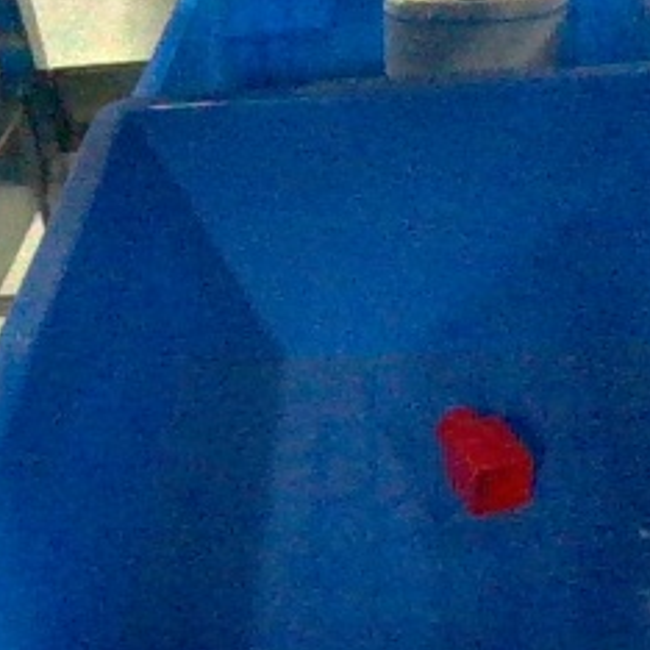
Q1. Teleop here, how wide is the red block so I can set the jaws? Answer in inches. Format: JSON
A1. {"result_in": 1.8}

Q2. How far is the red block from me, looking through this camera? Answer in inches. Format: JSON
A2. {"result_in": 22.5}

